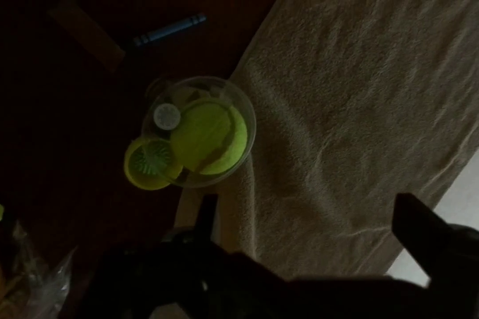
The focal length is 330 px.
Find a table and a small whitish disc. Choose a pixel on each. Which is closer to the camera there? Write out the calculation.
Table: pixel (58, 128), depth: about 31.6 cm
Small whitish disc: pixel (166, 116), depth: about 23.4 cm
Depths: 23.4 < 31.6
Answer: small whitish disc
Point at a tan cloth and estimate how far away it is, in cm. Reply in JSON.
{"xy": [351, 110], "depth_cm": 46.1}
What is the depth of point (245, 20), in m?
0.344
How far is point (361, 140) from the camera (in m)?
0.496
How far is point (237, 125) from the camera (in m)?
0.256
